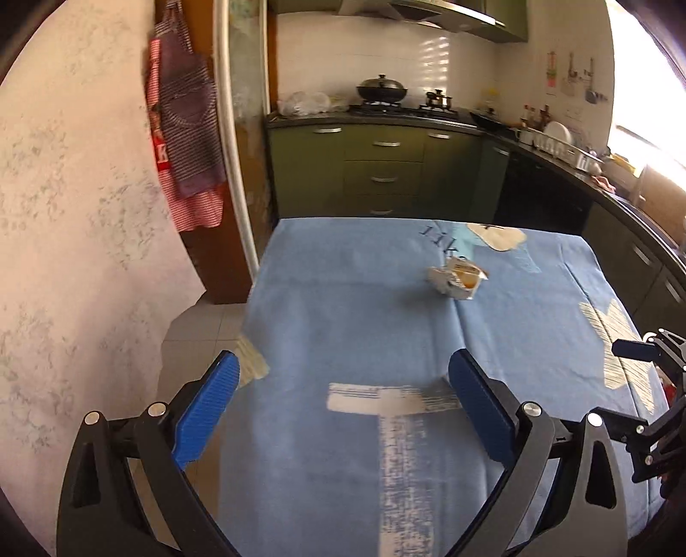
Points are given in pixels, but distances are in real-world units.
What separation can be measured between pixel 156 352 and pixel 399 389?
83.6cm

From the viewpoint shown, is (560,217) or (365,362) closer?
(365,362)

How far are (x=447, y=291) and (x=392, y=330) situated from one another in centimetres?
7.5

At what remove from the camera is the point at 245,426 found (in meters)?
0.18

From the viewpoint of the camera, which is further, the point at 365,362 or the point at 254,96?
the point at 254,96

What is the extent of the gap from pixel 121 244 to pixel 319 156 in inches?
41.88

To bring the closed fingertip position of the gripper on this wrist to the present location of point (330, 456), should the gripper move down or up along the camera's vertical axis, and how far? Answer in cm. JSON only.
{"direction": "down", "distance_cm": 9.2}

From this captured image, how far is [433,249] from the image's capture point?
33.4 centimetres

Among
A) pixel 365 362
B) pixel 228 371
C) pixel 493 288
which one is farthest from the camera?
pixel 493 288

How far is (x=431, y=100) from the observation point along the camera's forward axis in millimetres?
1313

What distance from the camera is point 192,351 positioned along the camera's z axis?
103.1 centimetres

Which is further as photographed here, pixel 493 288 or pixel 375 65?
pixel 375 65

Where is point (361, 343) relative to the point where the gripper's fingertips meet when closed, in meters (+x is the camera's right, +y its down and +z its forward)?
(0.020, 0.022, 0.111)

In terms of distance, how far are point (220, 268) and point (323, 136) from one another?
0.84m

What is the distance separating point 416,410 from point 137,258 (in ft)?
2.76

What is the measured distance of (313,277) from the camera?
0.30 metres

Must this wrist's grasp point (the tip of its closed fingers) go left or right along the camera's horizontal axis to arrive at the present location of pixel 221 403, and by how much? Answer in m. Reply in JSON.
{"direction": "left", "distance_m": 0.048}

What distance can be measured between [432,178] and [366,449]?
154.6 cm

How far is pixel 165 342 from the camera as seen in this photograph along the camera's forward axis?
1054 millimetres

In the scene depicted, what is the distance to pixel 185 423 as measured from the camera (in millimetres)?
63

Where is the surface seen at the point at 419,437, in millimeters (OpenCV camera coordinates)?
(61, 119, 171)

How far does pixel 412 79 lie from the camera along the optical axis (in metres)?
1.41

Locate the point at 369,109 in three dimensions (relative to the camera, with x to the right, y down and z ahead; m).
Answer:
(0.176, -1.044, 1.339)

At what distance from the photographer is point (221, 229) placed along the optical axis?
91.5 cm

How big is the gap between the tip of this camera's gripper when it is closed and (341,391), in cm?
9.3

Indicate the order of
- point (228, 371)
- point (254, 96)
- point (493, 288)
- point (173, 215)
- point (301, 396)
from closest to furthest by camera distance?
point (228, 371) → point (301, 396) → point (493, 288) → point (173, 215) → point (254, 96)

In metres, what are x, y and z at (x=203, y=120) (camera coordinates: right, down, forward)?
(-0.430, -0.510, 0.634)
